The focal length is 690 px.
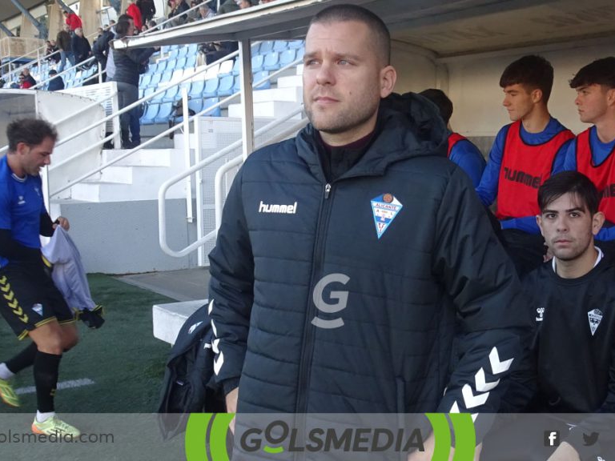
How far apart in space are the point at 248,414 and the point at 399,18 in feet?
11.3

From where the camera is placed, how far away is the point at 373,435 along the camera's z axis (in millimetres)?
1649

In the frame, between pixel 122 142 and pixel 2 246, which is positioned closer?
pixel 2 246

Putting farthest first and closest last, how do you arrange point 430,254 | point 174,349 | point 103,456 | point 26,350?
point 26,350 > point 103,456 > point 174,349 > point 430,254

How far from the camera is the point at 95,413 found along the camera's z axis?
4.24 m

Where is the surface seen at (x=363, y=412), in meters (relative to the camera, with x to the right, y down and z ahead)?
(0.14, 0.44, 1.65)

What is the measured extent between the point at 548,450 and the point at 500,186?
1.96 metres

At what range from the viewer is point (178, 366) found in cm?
295

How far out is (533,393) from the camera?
275 centimetres

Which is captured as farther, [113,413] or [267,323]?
[113,413]

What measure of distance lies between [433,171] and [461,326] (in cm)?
39

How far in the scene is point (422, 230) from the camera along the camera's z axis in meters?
1.62

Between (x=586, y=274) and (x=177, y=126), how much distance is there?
280 inches

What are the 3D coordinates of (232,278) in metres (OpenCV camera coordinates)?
(-0.21, 0.13, 1.93)

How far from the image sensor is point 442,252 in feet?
5.30

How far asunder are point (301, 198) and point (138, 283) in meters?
6.80

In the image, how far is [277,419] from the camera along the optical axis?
5.62 feet

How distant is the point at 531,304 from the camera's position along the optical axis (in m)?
2.79

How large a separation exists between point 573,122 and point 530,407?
3.15 meters

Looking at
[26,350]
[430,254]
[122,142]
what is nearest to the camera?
[430,254]

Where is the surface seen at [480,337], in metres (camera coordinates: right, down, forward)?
(0.40, 0.25, 1.60)

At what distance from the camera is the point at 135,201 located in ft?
29.5

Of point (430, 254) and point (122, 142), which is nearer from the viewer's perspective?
point (430, 254)
